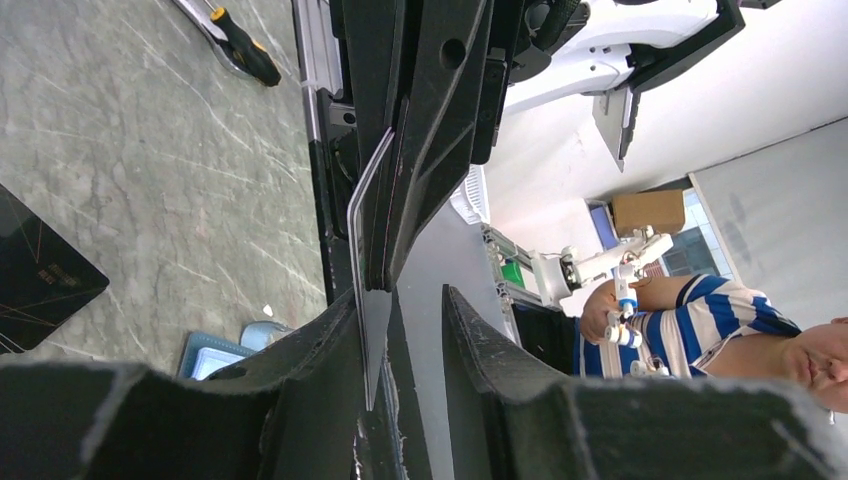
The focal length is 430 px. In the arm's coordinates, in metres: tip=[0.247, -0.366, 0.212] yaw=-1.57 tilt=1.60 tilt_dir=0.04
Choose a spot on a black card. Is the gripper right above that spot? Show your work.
Black card: pixel (51, 280)
Where the gripper would land: (115, 410)
Error right in the picture ≈ -0.061 m
Error up in the picture ≈ 0.048 m
Picture right, in the arm's axes = (cos(yaw), sin(yaw)) = (cos(-1.57), sin(-1.57)) = (0.001, -1.000)
Picture up, in the arm's axes = (-sin(yaw), cos(yaw)) = (1.000, 0.001)
Move = error right * picture right + error up * picture up = -0.061 * (0.001, -1.000) + 0.048 * (1.000, 0.001) = (0.048, 0.061) m
Target = tip + move = (0.247, -0.366) + (0.048, 0.061) = (0.295, -0.305) m
Length of the move = sqrt(0.048^2 + 0.061^2) = 0.078 m
Lined up (within 0.02 m)? 0.078 >= 0.02, so no
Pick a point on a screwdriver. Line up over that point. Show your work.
Screwdriver: pixel (248, 52)
Where the gripper would land: (115, 410)
Error right in the picture ≈ -0.044 m (measured parallel to the ground, though from here the point appears right of the landing spot)
Error up in the picture ≈ 0.321 m
Picture right, in the arm's axes = (cos(yaw), sin(yaw)) = (cos(-1.57), sin(-1.57)) = (0.001, -1.000)
Picture up, in the arm's axes = (-sin(yaw), cos(yaw)) = (1.000, 0.001)
Move = error right * picture right + error up * picture up = -0.044 * (0.001, -1.000) + 0.321 * (1.000, 0.001) = (0.321, 0.044) m
Target = tip + move = (0.247, -0.366) + (0.321, 0.044) = (0.568, -0.322) m
Length of the move = sqrt(0.321^2 + 0.044^2) = 0.324 m
Lined up already (within 0.02 m)? 0.324 >= 0.02, so no
